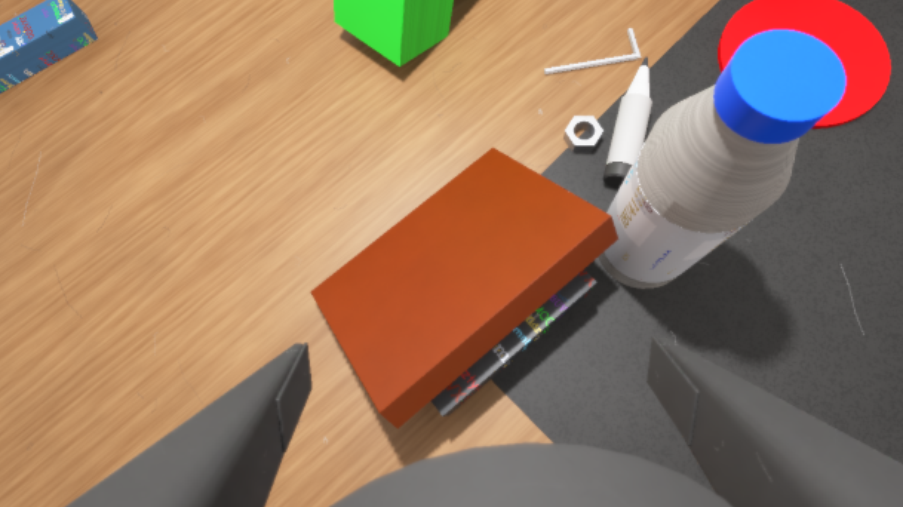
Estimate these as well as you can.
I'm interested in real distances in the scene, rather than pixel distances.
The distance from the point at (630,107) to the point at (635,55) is 4.9cm.
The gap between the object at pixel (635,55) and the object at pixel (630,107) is 0.7cm.
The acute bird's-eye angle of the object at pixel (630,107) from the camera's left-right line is 73°.
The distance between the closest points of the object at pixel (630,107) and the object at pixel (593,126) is 0.6cm.
